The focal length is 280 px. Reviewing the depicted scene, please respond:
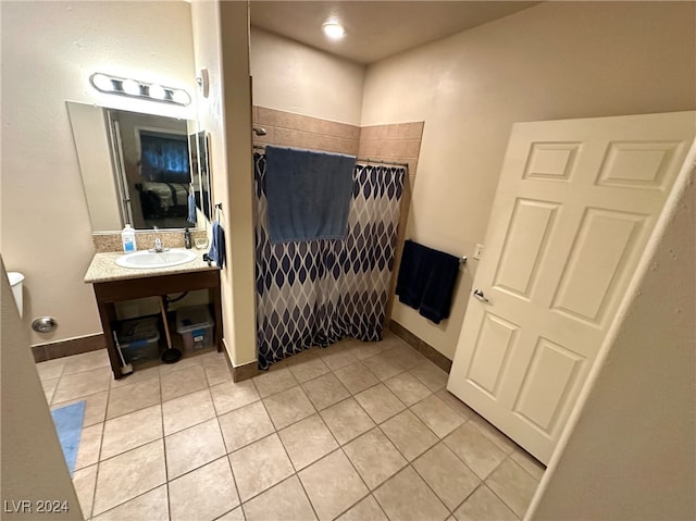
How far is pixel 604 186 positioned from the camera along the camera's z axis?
1.31 m

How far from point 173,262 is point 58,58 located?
1.38 metres

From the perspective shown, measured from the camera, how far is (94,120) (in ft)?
6.11

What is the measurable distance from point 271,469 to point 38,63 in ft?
8.86

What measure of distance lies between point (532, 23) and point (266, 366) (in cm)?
284

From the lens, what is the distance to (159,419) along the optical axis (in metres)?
1.71

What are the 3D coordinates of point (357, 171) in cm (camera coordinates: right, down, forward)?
(7, -69, 214)

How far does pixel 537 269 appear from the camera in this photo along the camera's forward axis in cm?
157

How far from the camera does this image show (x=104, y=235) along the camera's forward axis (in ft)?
6.77

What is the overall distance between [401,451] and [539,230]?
151 cm

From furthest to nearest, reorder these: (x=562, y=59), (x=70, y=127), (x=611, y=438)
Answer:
(x=70, y=127) → (x=562, y=59) → (x=611, y=438)

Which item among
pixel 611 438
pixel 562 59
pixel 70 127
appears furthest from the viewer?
pixel 70 127

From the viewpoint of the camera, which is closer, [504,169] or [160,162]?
[504,169]

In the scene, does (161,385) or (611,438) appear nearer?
(611,438)

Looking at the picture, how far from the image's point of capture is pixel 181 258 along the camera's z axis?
2.21 meters

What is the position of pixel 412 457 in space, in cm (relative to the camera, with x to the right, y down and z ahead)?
(38, 115, 163)

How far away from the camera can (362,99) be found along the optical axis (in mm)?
2768

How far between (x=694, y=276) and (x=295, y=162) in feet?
5.79

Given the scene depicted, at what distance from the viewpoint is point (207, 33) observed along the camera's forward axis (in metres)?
1.61

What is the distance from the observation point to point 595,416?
58 cm

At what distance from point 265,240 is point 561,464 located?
5.75ft

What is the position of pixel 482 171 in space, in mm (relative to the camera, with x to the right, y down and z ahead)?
(936, -621, 1940)

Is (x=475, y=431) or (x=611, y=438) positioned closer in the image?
(x=611, y=438)
